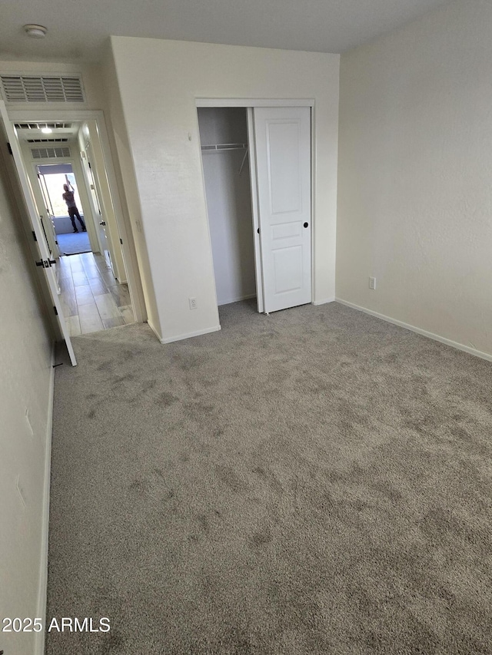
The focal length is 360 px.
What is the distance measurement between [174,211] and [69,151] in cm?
734

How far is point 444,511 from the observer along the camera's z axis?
177 cm

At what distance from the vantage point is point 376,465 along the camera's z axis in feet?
6.77

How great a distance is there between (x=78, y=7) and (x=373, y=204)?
9.72 ft

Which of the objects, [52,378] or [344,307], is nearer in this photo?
[52,378]

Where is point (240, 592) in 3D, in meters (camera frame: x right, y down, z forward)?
(-0.02, 1.08, 1.48)

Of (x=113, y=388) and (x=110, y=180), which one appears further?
(x=110, y=180)

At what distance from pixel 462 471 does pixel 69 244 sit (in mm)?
11691

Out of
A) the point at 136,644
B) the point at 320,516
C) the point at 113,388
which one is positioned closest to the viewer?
the point at 136,644

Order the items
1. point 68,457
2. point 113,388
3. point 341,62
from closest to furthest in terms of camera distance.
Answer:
point 68,457, point 113,388, point 341,62

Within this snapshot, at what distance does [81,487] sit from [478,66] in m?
3.92

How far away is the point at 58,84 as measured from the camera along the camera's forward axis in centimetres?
345

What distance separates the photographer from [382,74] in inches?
134

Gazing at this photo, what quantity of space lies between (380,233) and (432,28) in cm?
169

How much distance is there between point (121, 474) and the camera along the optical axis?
7.06 ft

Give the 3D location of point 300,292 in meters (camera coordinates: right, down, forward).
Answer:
(0.70, -0.45, 4.61)

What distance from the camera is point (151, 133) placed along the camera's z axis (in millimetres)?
3203

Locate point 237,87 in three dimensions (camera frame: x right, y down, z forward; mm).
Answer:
(-83, -2265, 3434)

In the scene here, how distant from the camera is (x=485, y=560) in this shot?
1.54 metres

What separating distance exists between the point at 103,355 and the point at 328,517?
8.99ft

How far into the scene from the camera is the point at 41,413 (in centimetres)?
243

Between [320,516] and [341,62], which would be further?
[341,62]

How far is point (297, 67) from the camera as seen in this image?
3652mm
